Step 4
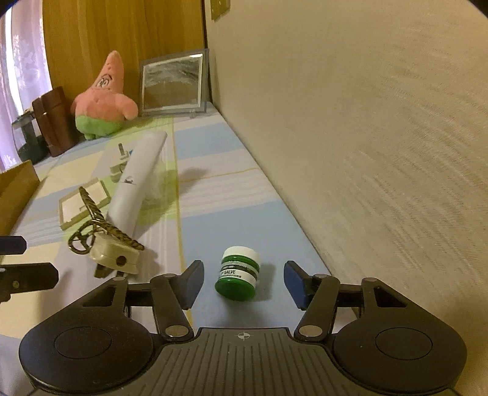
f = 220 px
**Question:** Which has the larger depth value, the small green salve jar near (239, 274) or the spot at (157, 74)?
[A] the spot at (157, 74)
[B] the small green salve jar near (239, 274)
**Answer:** A

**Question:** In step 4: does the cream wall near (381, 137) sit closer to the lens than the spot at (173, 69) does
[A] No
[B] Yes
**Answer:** B

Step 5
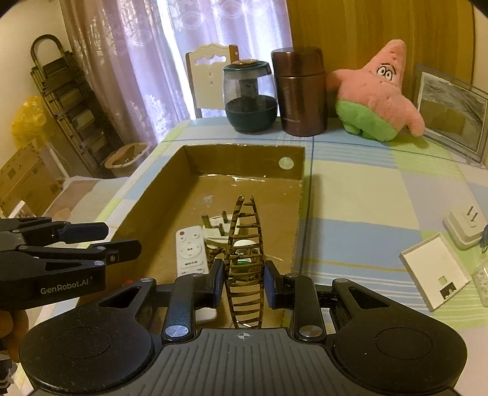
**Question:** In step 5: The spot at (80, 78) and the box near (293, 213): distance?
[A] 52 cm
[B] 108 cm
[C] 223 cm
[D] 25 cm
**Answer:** C

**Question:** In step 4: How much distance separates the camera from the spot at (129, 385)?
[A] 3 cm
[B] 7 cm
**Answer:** A

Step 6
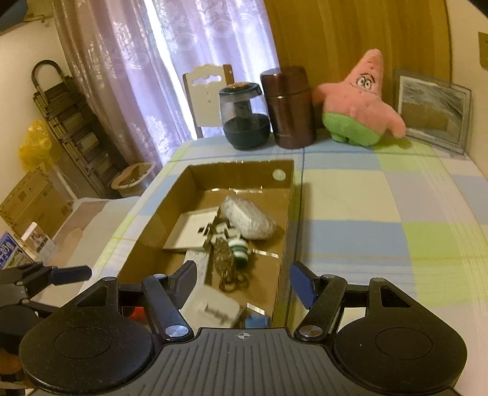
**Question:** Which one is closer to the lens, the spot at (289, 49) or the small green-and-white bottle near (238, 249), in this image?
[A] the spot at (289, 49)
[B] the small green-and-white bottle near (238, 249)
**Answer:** B

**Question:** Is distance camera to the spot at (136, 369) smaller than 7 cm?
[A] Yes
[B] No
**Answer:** A

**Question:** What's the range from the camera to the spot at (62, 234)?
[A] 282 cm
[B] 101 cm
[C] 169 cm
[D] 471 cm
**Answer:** B

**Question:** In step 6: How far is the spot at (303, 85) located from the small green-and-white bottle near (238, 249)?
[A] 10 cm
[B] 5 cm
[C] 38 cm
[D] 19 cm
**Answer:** C

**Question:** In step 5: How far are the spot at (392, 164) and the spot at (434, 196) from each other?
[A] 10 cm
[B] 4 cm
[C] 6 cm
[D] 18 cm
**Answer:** A

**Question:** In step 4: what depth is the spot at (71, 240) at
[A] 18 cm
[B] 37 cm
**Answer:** A

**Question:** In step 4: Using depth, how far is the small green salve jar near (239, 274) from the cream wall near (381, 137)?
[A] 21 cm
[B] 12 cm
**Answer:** B

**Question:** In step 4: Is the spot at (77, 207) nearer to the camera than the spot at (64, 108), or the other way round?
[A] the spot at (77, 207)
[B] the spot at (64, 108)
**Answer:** A

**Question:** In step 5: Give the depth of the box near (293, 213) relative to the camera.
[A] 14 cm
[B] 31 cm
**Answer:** B

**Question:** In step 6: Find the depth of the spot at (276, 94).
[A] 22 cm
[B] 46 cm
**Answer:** B

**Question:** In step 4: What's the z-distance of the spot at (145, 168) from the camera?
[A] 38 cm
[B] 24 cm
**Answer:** B

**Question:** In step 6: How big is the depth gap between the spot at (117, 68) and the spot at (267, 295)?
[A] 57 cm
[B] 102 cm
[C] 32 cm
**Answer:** B

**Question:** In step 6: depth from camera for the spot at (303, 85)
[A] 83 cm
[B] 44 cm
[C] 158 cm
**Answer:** B

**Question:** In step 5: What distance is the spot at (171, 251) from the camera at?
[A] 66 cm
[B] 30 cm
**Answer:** B

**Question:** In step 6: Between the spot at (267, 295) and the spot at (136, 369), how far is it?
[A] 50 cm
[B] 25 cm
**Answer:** B

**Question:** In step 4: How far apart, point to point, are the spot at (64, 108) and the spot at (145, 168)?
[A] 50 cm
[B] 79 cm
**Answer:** A

